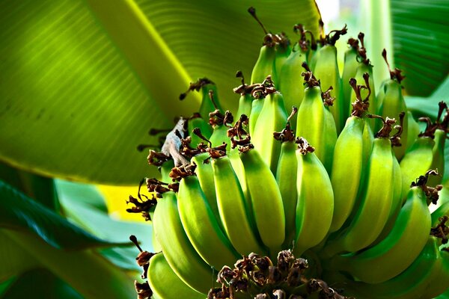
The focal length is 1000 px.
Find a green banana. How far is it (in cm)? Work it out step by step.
Location: (287, 176)
Endpoints: (289, 247), (293, 106)
Size in the image = √((293 - 289)² + (247 - 106)²) = 141 px
True size ≈ 13.5 cm
Depth = focal length × true size / size in the image = 1000 × 13.5 / 141 = 95.7 cm
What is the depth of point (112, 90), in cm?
127.8
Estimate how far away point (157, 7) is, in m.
1.256
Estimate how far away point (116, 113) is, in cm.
128.4
